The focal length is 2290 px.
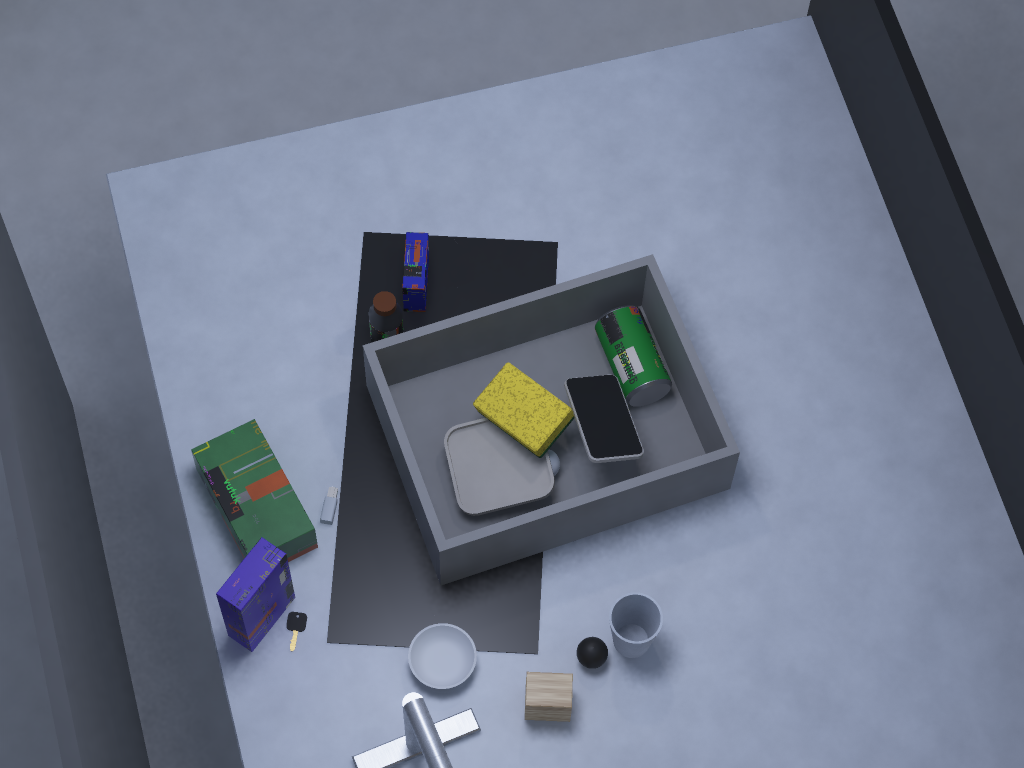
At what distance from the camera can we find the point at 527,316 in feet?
9.854

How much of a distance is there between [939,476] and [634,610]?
457 mm

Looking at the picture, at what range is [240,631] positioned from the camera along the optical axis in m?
2.833

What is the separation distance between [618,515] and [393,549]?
29.3 centimetres

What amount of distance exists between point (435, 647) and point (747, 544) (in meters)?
0.426

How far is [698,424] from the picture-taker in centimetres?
299.6

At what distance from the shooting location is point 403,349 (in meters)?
2.960

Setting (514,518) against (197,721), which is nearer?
(514,518)

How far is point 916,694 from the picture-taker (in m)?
2.878

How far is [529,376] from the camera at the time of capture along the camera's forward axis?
305.1 cm

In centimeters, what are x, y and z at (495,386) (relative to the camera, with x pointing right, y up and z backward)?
(-2.1, -0.3, -295.4)

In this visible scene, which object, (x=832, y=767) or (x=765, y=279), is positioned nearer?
(x=832, y=767)

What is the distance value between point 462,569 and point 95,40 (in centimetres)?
162.3

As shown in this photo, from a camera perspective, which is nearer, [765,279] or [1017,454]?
[1017,454]

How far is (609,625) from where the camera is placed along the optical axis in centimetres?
291.0

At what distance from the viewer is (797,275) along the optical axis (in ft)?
10.265

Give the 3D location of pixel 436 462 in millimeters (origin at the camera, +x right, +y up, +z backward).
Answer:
(-99, -103, -2996)
